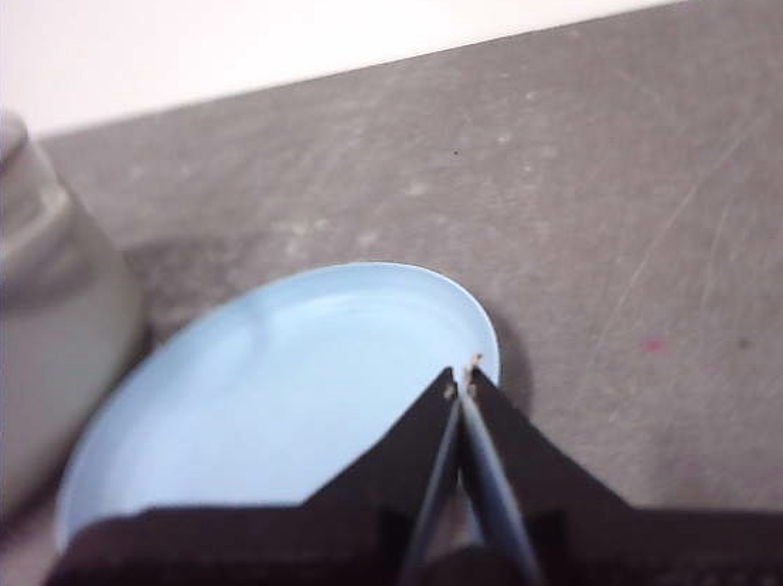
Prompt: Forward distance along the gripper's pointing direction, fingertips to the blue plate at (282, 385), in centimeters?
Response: Roughly 17.0 centimeters

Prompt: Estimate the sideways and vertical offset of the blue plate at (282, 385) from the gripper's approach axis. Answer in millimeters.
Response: 92 millimeters to the left, 108 millimeters down

